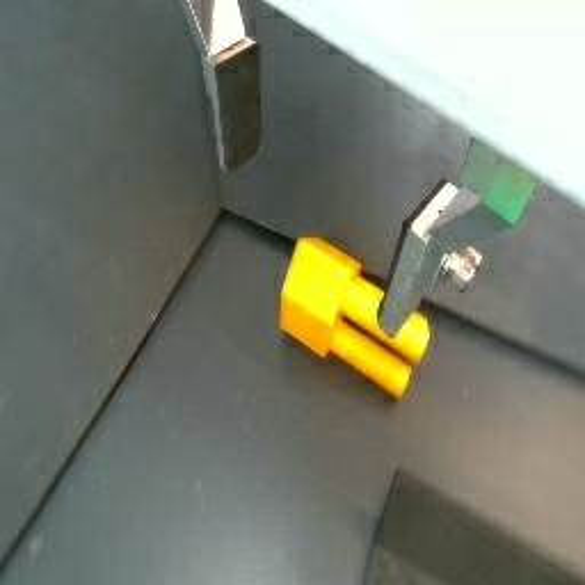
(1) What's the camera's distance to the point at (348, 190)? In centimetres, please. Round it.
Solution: 31 centimetres
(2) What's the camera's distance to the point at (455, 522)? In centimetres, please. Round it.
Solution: 20 centimetres
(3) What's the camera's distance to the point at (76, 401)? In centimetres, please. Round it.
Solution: 25 centimetres
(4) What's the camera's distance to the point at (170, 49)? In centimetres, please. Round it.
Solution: 32 centimetres
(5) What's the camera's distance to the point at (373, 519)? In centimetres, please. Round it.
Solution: 23 centimetres
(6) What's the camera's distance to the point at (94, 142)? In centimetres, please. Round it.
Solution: 28 centimetres
